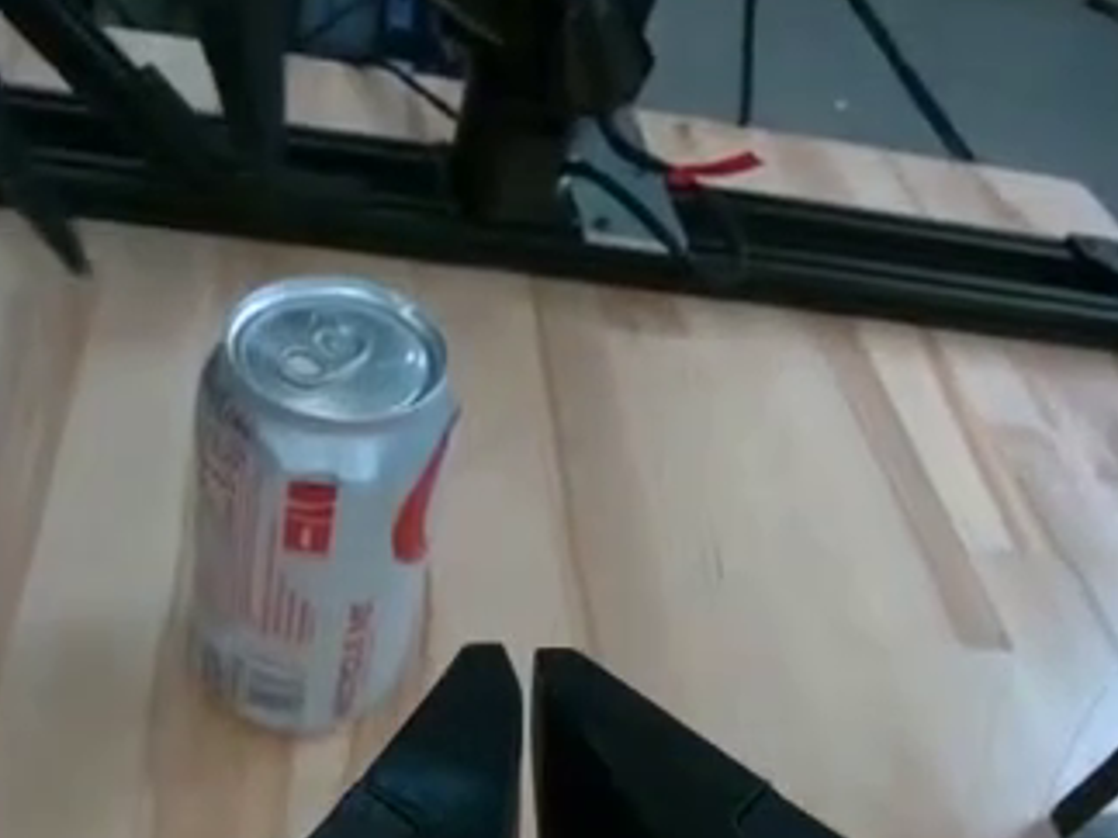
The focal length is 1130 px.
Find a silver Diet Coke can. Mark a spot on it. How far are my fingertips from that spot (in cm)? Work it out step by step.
Where the fingertips would meet: at (548, 704), depth ≈ 10.9 cm
Silver Diet Coke can: at (327, 413), depth ≈ 25.4 cm
Forward = object depth − fingertip depth = 25.4 − 10.9 = 14.5 cm
Right of the fingertips ≈ -3.6 cm
Down from the fingertips ≈ -4.1 cm
Distance = √(forward² + right² + down²) = √(14.5² + (-3.6)² + (-4.1)²) = 15.5 cm
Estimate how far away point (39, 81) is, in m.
0.552
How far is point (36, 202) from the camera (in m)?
0.280
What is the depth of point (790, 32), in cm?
299.6
